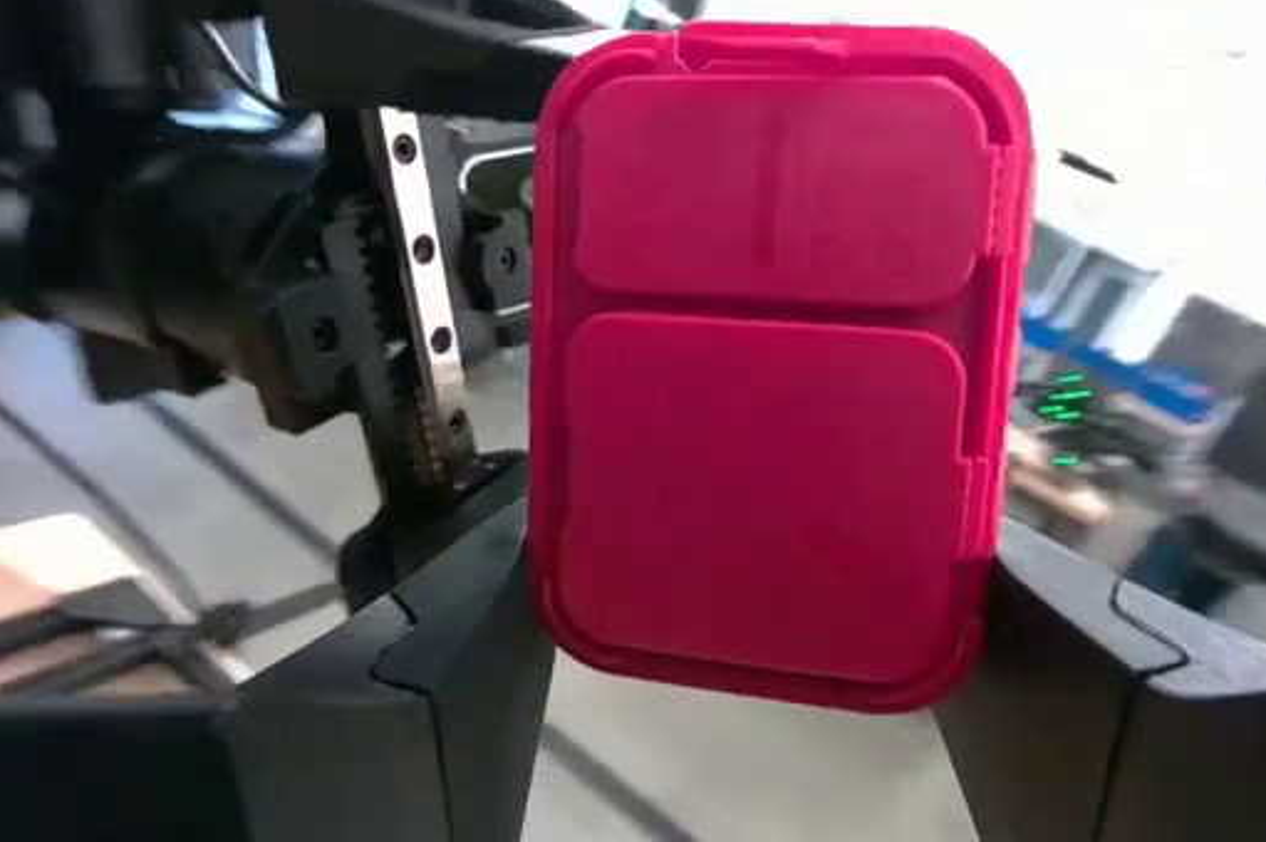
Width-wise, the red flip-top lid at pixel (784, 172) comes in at 1.9 inches.
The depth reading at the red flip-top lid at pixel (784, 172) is 3.0 inches.
